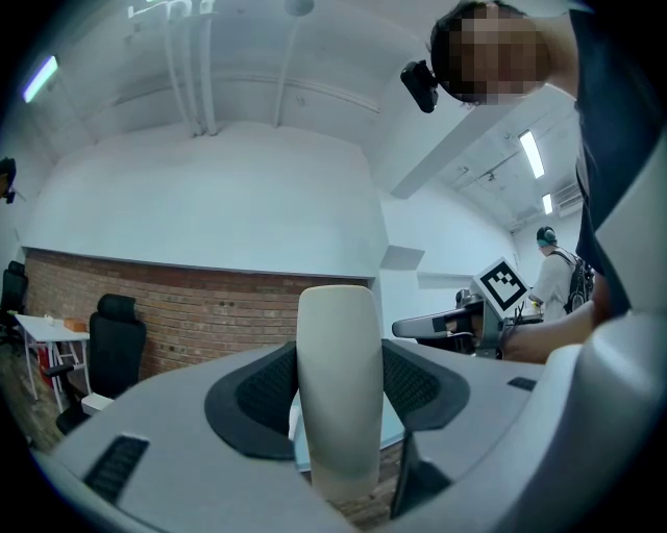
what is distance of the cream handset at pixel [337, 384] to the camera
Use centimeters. around 7.3 cm
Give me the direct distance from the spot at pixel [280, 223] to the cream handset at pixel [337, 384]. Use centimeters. around 115.7 cm
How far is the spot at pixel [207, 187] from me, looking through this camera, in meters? around 0.955 m
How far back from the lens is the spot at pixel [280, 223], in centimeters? around 109.4 cm
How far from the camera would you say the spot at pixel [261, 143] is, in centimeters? around 122.8 cm
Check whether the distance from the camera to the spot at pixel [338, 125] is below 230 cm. yes
